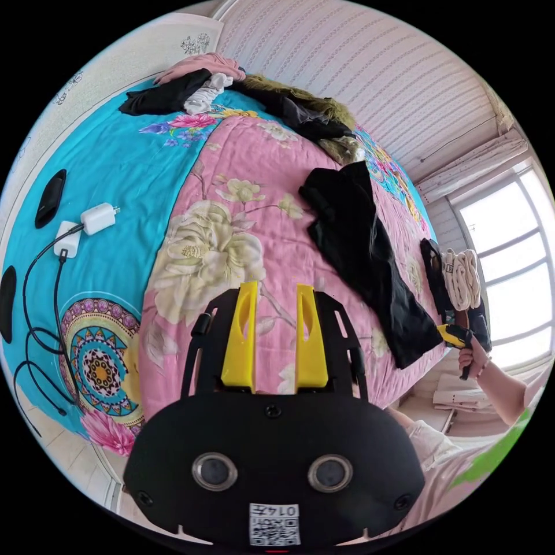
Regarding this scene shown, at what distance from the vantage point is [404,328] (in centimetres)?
35.1

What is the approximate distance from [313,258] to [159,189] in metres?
0.281

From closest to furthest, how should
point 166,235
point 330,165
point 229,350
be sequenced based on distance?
1. point 229,350
2. point 166,235
3. point 330,165

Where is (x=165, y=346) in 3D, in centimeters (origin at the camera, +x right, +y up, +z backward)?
(-12.1, -6.7, -14.1)

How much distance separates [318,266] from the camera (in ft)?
0.889

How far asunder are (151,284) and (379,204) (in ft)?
2.250

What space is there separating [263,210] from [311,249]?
4.18 inches

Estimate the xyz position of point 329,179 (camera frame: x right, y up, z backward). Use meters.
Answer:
(0.109, 0.225, -0.300)

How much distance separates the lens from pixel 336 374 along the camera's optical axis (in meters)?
0.063

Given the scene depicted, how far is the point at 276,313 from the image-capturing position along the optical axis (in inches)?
8.45

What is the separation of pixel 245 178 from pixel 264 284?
196 mm

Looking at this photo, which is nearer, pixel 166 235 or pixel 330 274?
pixel 166 235

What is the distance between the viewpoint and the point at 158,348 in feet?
0.449

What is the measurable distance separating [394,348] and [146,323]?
0.473 m

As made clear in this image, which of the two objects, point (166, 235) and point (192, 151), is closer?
point (166, 235)

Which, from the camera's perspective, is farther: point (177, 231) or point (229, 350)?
point (177, 231)

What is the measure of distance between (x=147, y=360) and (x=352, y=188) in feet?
1.390

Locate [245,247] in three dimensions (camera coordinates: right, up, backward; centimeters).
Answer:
(-4.8, 5.1, -22.6)

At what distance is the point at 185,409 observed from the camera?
0.042 meters

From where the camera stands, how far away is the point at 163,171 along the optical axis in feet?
0.632

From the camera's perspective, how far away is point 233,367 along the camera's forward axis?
0.065m

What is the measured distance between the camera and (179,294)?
0.539 ft

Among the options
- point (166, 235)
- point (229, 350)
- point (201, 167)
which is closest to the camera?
point (229, 350)
